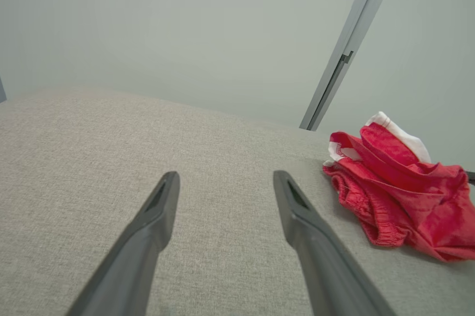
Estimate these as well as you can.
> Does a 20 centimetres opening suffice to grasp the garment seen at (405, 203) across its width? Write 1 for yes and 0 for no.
1
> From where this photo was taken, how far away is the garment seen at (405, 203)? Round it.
23 centimetres
